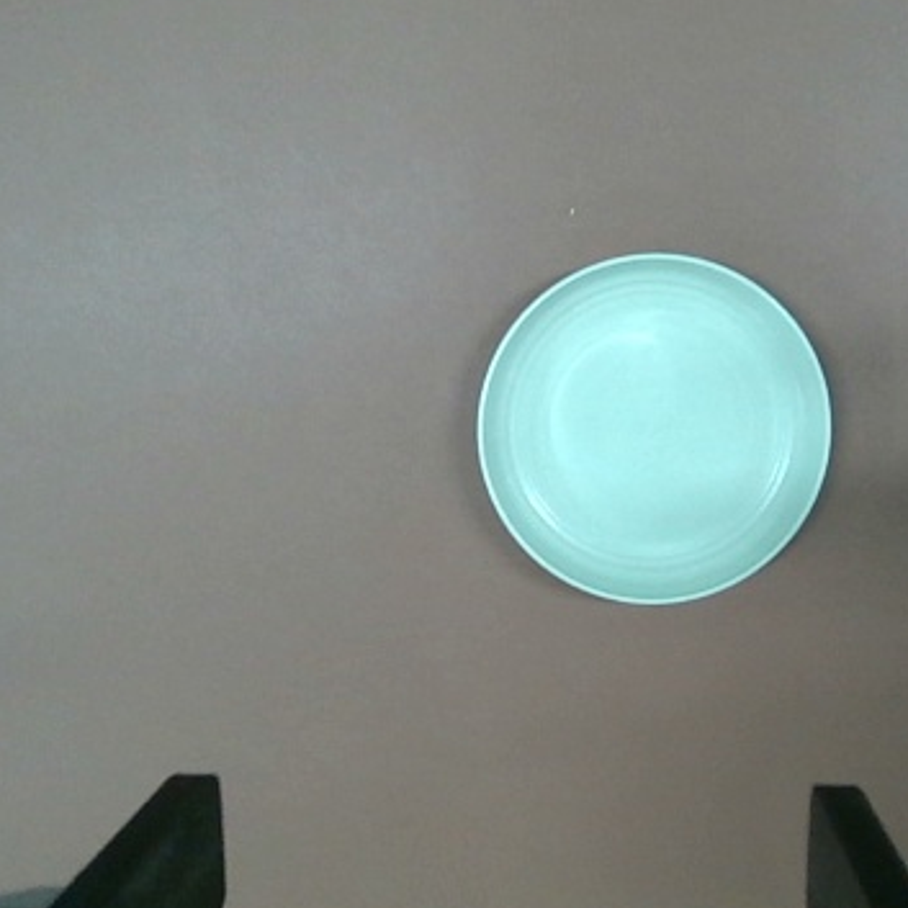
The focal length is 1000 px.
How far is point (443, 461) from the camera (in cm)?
55.2
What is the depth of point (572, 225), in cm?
53.1
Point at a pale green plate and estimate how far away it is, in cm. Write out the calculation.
Position in the image: (654, 399)
Endpoints: (479, 429), (829, 429)
Apparent span = 829 − 479 = 350 px
True span ≈ 18.5 cm
Distance from the camera = focal length × true span / apparent span = 1000 × 18.5 / 350 = 52.9 cm
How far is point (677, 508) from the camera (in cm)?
54.7
